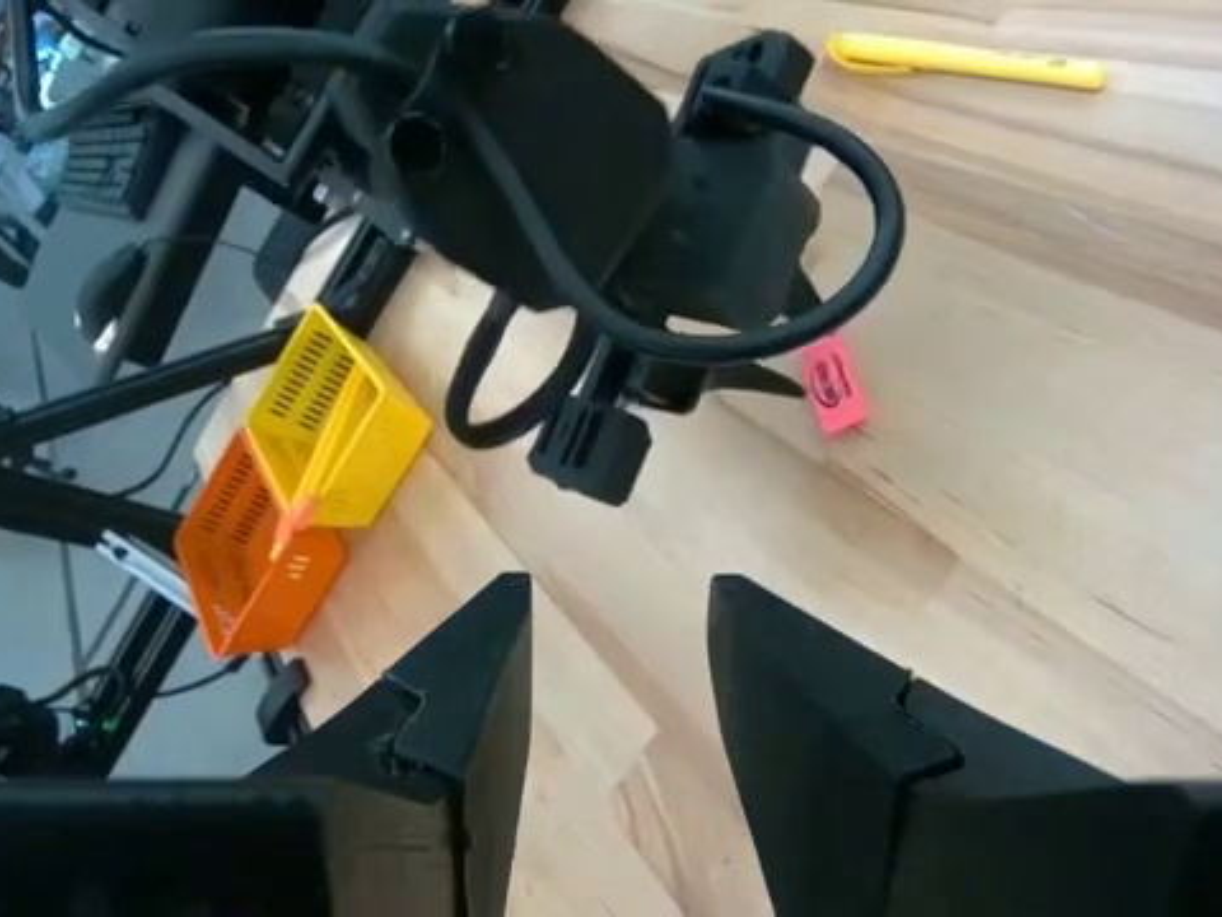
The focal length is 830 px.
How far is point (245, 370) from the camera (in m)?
0.623
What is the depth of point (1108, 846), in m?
0.042
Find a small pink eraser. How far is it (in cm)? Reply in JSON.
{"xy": [838, 398], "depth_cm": 35.8}
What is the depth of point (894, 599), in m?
0.322
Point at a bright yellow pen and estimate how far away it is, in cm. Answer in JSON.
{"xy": [866, 52], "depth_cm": 40.0}
